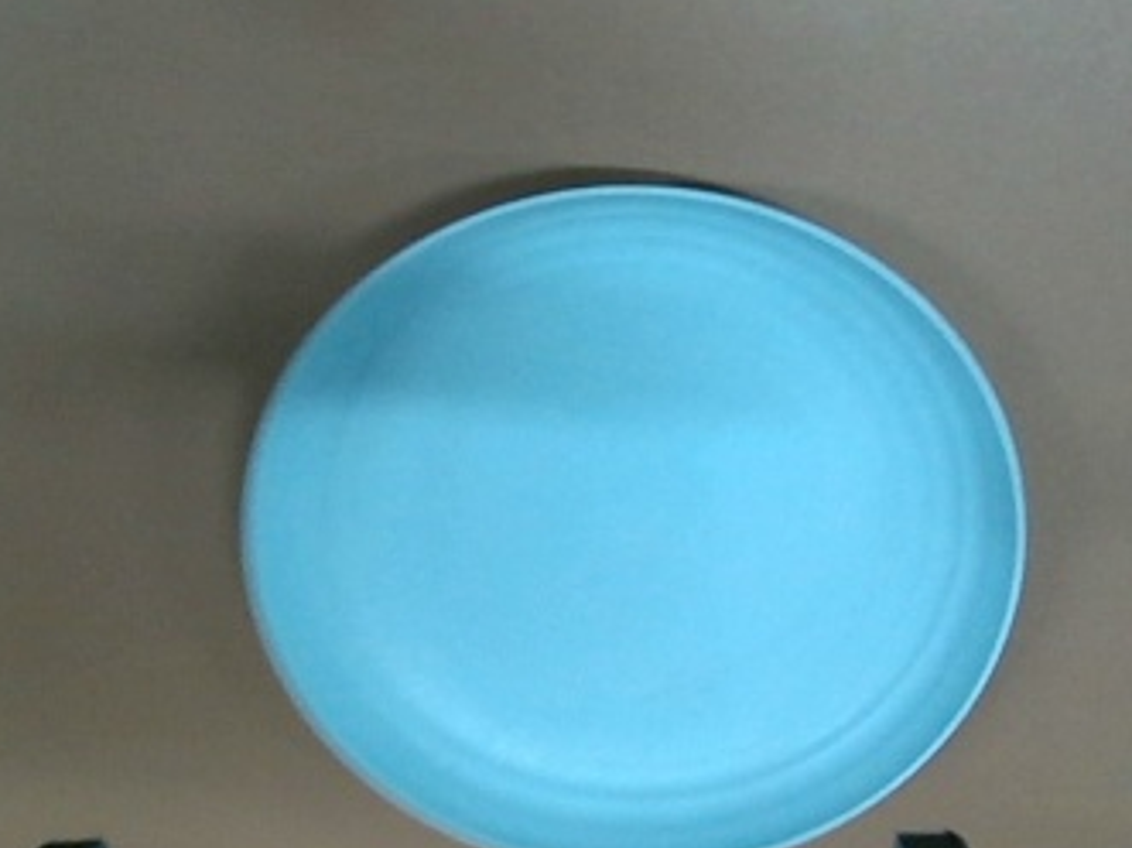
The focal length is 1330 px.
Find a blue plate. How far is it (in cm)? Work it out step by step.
Pixel: (637, 483)
Endpoints: (244, 530), (1020, 530)
Size in pixels = 1020 − 244 = 776 px
Actual size ≈ 20.4 cm
Depth = focal length × actual size / size in pixels = 1330 × 20.4 / 776 = 35.0 cm
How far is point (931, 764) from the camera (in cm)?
39.0
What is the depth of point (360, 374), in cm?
34.5
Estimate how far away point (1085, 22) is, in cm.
31.5
